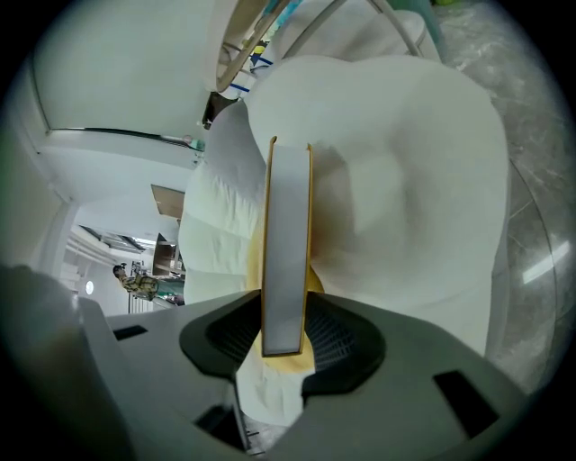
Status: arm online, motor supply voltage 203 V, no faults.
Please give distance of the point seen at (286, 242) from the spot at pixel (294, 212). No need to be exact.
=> Around 1 inch
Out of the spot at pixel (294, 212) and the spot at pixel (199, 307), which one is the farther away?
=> The spot at pixel (294, 212)
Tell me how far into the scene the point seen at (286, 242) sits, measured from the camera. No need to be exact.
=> Around 4 inches
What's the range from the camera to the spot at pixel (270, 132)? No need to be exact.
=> Around 8 inches
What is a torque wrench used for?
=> It tightens bolts to a set torque.
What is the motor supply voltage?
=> 203 V
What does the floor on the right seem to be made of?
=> It looks like shiny grey stone or tile.
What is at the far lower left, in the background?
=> A person
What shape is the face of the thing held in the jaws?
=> It is a long, narrow rectangle.
